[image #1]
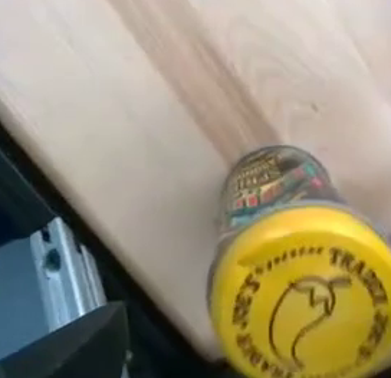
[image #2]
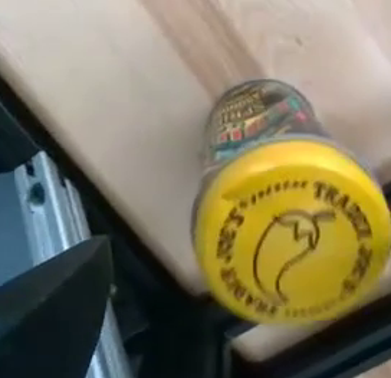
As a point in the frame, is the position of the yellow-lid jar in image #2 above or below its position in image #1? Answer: above
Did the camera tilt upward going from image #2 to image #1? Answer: yes
